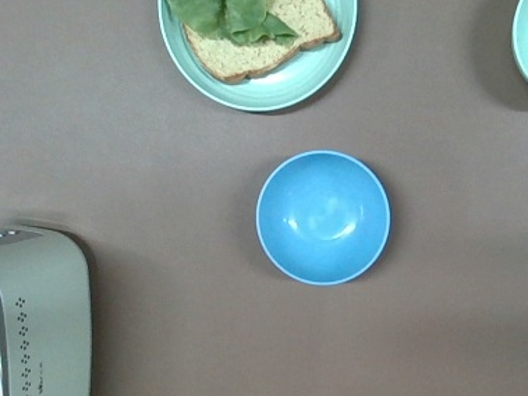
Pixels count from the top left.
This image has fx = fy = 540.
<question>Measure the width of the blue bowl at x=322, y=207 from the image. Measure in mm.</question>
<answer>135 millimetres</answer>
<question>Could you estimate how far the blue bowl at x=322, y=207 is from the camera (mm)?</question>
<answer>584 millimetres</answer>
